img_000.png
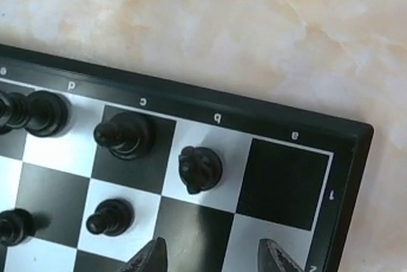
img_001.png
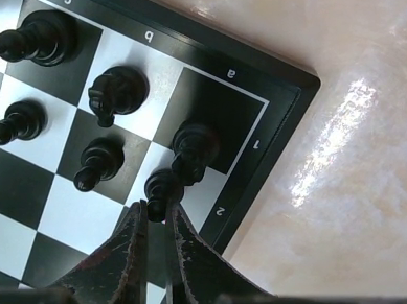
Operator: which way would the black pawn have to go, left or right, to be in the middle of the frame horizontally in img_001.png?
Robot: right
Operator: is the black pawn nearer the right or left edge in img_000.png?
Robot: left
